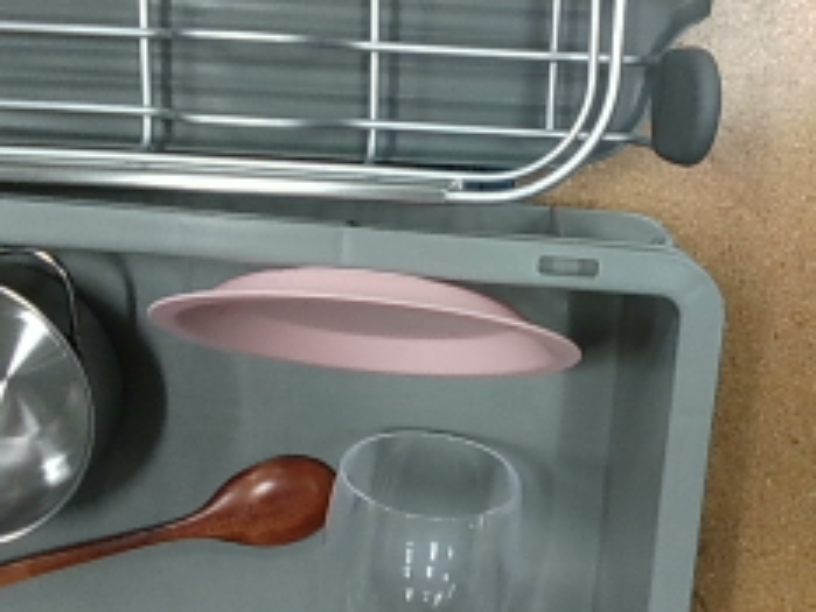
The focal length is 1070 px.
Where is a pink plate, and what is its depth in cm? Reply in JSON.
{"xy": [365, 319], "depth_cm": 46.1}
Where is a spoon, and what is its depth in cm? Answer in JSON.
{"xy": [274, 505], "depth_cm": 50.2}
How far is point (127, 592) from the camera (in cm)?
52.6
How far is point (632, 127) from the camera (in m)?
0.45
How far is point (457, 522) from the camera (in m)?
0.43
